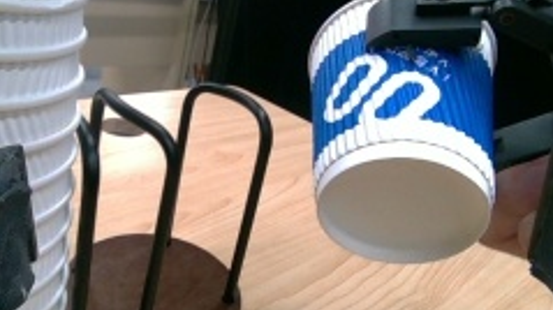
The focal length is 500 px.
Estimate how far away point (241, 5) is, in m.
1.582
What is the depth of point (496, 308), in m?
0.368
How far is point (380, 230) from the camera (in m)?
0.175
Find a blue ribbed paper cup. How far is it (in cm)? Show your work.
Location: (401, 100)
Opposite edges: (313, 124), (491, 124)
Apparent span = 491 - 313 = 178 px
Physical span: about 5.9 cm
Distance from the camera = focal length * physical span / apparent span = 500 * 5.9 / 178 = 16.6 cm
